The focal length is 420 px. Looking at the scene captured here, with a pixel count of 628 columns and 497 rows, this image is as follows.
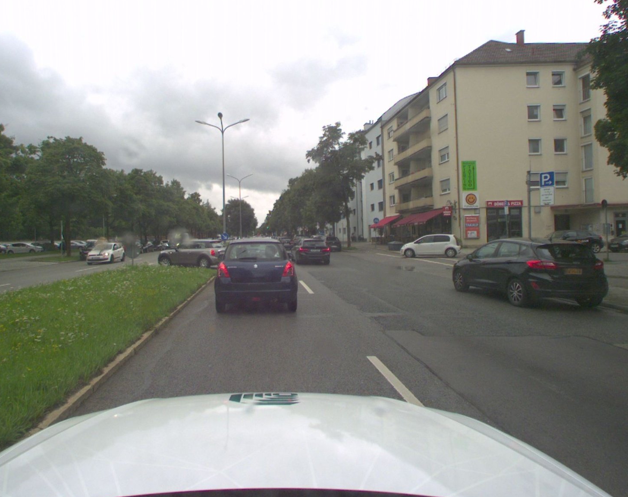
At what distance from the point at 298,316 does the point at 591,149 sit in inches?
1465

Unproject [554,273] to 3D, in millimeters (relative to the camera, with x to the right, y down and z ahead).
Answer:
(4712, 488, 9182)

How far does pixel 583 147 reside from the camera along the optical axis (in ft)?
121

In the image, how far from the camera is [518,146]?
36.2 meters

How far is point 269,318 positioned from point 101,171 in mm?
33865

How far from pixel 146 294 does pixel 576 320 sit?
8083 millimetres

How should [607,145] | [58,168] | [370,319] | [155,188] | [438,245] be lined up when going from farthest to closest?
[155,188] → [58,168] → [438,245] → [607,145] → [370,319]

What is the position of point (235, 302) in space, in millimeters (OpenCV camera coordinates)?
(-1663, 1090, 8486)

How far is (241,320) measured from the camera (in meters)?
7.94

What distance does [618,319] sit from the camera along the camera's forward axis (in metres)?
8.37

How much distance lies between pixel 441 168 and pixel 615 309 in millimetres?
31144

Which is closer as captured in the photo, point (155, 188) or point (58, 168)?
point (58, 168)

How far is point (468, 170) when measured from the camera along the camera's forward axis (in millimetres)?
35595

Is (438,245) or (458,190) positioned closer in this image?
(438,245)

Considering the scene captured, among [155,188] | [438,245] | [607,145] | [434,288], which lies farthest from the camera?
[155,188]

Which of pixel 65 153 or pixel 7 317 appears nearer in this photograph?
pixel 7 317

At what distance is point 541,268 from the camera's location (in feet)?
30.1

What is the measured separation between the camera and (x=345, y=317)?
7.90 metres

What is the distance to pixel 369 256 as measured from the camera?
102 ft

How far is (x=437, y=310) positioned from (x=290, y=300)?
289 centimetres

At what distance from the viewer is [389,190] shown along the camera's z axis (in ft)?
175

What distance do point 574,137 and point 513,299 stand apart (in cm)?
3326

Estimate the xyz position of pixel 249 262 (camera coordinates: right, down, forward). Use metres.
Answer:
(-1.32, 0.27, 8.15)
